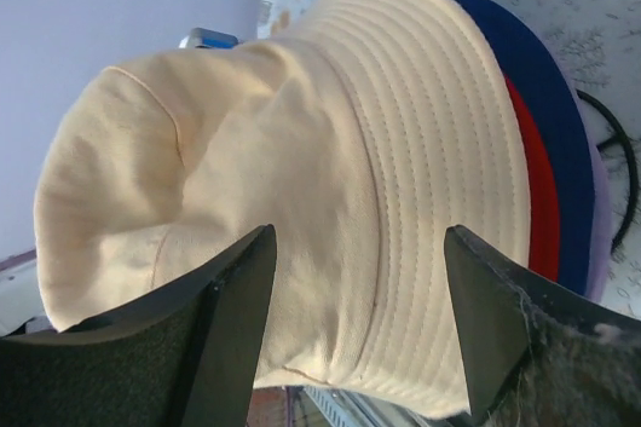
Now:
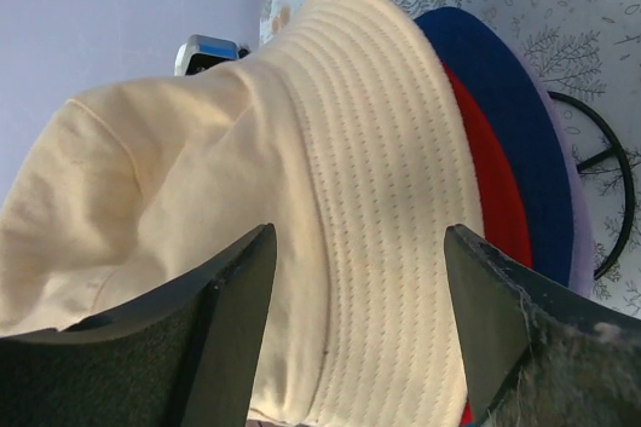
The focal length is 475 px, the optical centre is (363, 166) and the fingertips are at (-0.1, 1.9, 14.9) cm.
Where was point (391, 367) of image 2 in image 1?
[436, 317]
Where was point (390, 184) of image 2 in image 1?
[439, 140]
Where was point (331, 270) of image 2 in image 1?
[383, 223]
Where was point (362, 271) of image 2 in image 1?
[411, 224]
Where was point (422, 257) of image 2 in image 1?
[470, 205]
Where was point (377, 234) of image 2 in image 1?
[427, 186]
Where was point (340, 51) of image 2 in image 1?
[377, 27]
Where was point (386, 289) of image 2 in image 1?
[434, 240]
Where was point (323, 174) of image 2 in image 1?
[373, 132]
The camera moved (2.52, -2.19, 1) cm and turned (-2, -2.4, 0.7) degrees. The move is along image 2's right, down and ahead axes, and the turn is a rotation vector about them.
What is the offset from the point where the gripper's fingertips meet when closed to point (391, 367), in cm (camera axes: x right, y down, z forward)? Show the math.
In image 1: (436, 317)
Lens distortion: small
With the camera's turn undone = (436, 317) rotated by (2, 2.4, -0.7) degrees = (457, 299)
Shift in y = 299 − 367 = -68 px
Pixels from centre = 299 − 166 = 133 px
Depth = (focal length × move down − pixels from centre × move ahead) ÷ shift = (475 × (-2.19) − 133 × 1) ÷ (-68) = (-1040.25 − 133) ÷ (-68) = -1173.25 ÷ (-68) = 17.3 cm
Right of the camera = (x − centre x) × depth ÷ focal length = (391 − 363) × 17.3 ÷ 475 = 1.0 cm
Down from the camera = (y − centre y) × depth ÷ focal length = (367 − 166) × 17.3 ÷ 475 = 7.3 cm
Offset = (right, down, depth) − fingertips = (1.0, 7.3, 17.3) − (-0.1, 1.9, 14.9) = (1.1, 5.4, 2.4) cm
Would the fingertips close on that exact spot? no
